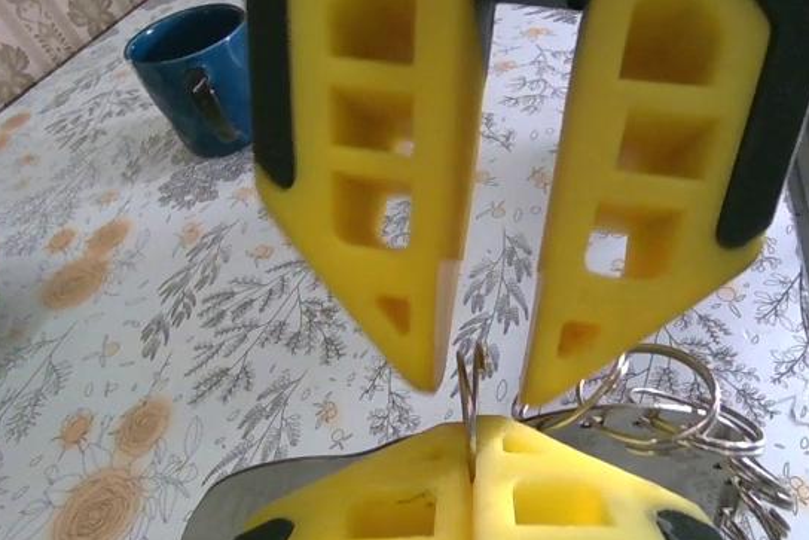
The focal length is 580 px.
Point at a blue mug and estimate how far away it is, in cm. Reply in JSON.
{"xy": [192, 34], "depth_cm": 45.0}
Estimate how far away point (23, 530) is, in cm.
26.1
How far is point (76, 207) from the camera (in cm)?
43.7
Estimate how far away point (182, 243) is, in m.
0.39
